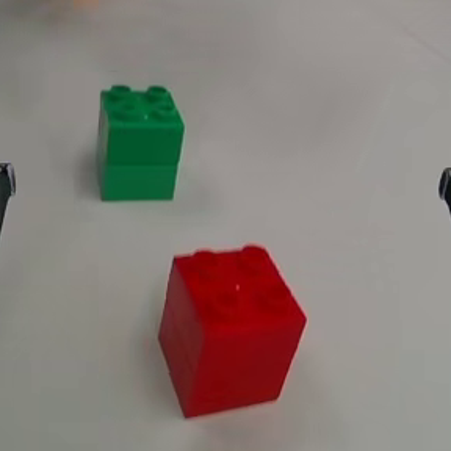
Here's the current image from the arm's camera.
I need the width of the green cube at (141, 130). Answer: About 3.1 centimetres.
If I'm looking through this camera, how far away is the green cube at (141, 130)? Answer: About 23.3 centimetres.
